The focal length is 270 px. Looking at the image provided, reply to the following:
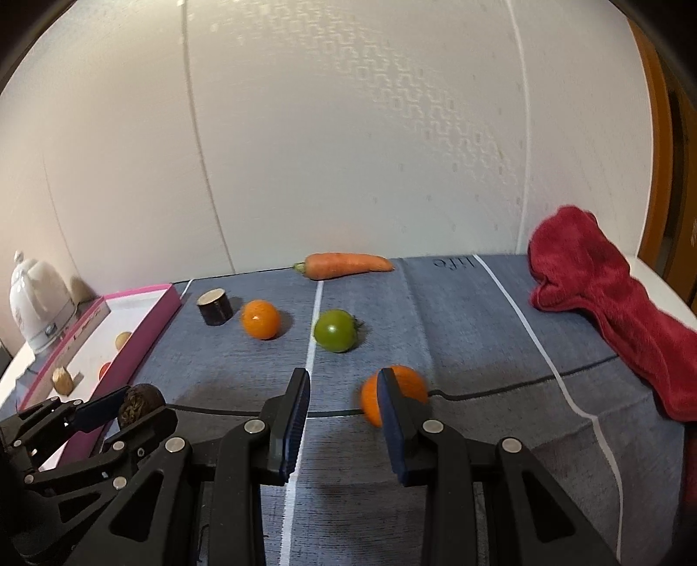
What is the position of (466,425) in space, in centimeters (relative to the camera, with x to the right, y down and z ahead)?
(7.6, 7.5, 14.2)

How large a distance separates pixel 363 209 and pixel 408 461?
273 millimetres

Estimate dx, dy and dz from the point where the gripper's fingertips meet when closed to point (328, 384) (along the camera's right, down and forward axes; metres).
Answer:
(-0.012, 0.021, 0.057)

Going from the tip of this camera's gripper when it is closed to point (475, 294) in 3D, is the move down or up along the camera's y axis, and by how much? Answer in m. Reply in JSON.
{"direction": "up", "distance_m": 0.047}

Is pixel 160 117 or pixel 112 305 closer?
pixel 160 117

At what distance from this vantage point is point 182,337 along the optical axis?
0.247 m

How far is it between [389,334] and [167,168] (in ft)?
1.085

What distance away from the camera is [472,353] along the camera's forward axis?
7.43 inches

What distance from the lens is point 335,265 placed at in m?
0.291

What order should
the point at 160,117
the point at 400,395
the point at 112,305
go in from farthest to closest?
the point at 112,305, the point at 160,117, the point at 400,395

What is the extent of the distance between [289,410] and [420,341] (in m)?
0.139

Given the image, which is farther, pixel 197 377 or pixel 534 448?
pixel 197 377

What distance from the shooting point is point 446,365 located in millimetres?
183

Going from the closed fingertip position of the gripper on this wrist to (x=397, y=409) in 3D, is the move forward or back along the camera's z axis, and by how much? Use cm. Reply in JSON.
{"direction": "back", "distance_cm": 4.5}

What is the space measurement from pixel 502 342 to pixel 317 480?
174mm

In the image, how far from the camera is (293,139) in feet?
0.804

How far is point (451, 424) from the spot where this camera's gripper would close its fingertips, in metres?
0.078

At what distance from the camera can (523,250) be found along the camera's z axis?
31.0 cm

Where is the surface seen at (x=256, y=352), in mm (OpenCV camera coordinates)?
(-75, 41, 220)

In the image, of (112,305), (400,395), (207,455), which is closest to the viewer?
(207,455)

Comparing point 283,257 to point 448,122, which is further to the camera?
point 283,257

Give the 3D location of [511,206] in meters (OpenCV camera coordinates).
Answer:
(0.214, -0.124, 0.276)

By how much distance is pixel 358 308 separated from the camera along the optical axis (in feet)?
0.831

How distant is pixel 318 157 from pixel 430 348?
222 mm

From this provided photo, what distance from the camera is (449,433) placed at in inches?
2.84

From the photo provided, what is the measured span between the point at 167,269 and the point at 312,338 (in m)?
0.281

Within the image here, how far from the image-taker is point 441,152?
0.810 ft
